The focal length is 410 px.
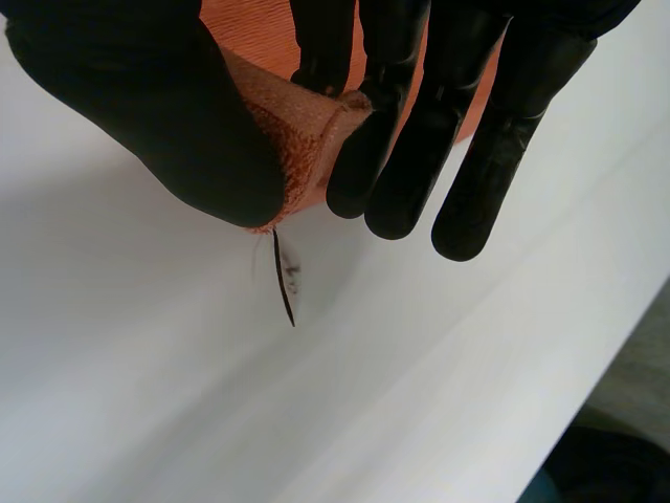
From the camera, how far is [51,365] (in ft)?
0.551

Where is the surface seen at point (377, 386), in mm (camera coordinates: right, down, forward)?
(27, 80, 239)

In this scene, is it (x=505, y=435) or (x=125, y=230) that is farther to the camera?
(x=505, y=435)

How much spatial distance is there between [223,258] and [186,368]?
0.054 m

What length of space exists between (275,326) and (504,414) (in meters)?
0.186

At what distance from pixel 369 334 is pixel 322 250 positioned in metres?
0.056

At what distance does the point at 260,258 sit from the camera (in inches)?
8.13

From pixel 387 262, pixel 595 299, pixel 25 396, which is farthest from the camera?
pixel 595 299

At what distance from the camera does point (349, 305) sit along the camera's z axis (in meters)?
0.229

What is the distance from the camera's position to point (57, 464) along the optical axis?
17.0cm

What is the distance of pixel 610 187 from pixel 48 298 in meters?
0.423

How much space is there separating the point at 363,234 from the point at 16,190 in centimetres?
16.2

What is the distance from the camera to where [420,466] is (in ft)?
0.833

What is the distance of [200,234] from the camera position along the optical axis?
19.4cm

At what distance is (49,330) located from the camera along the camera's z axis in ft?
0.549

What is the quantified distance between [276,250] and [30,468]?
136mm

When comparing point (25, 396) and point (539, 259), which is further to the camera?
point (539, 259)

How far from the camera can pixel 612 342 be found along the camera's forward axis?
0.353 meters

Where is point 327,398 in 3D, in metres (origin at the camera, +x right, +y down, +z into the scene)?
(-0.002, 0.082, 0.224)

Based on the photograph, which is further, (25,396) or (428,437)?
(428,437)

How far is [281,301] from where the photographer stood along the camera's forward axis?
211 millimetres

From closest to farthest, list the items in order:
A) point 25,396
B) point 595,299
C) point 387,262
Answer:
point 25,396 < point 387,262 < point 595,299

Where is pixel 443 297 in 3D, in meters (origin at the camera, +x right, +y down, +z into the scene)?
(0.072, 0.031, 0.264)
